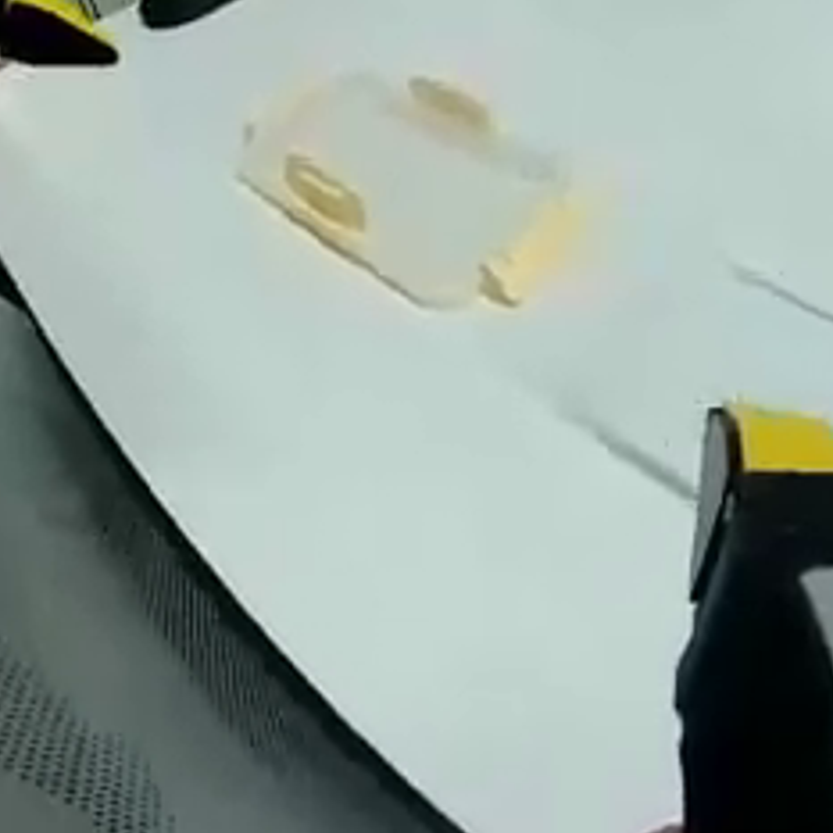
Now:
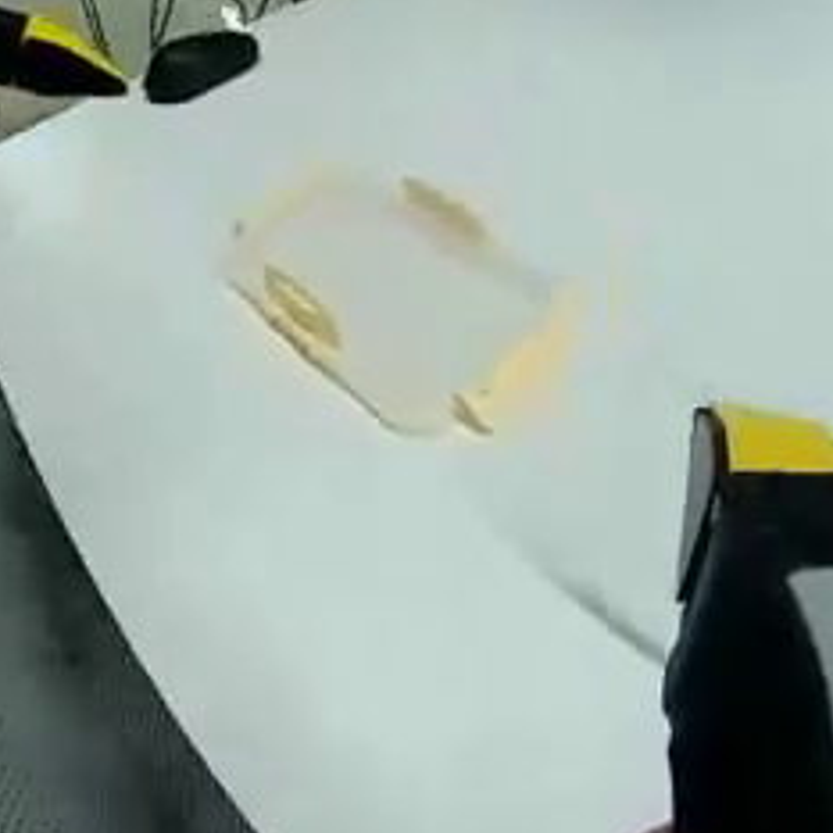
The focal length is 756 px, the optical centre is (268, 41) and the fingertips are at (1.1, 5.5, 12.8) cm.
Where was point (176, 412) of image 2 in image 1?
[203, 302]
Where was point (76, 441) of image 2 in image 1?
[103, 338]
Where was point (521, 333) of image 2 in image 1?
[536, 210]
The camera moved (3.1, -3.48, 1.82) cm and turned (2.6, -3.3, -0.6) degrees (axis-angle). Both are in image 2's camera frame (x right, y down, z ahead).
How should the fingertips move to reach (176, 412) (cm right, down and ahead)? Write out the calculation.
Match in image 1: (203, 302)
Lens distortion: too large to triangulate
Estimated depth ≈ 32.6 cm
Right of the camera ≈ -4.3 cm
Down from the camera ≈ 17.6 cm
Offset = (right, down, depth) - fingertips = (-4.3, 17.6, 32.6) - (1.1, 5.5, 12.8) = (-5.4, 12.1, 19.8) cm
Between the fingers? no
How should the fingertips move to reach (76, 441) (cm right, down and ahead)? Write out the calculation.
Match in image 1: (103, 338)
Lens distortion: too large to triangulate
Estimated depth ≈ 31.8 cm
Right of the camera ≈ -9.2 cm
Down from the camera ≈ 19.2 cm
Offset = (right, down, depth) - fingertips = (-9.2, 19.2, 31.8) - (1.1, 5.5, 12.8) = (-10.3, 13.7, 19.0) cm
Between the fingers? no
